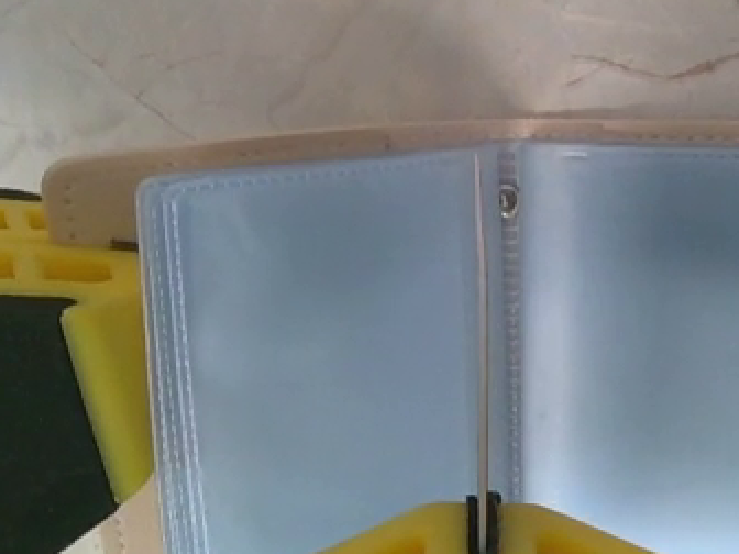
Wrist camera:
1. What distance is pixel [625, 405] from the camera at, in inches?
It's roughly 6.0 inches from the lens.
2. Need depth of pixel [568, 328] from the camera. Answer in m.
Its depth is about 0.155 meters.
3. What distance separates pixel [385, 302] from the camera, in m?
Approximately 0.139 meters.
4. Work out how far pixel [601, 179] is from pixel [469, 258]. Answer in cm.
Straight line: 2.8 centimeters.
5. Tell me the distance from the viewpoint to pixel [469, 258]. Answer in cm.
The camera is 14.3 centimeters from pixel [469, 258].
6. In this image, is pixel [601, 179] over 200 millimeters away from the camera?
No.
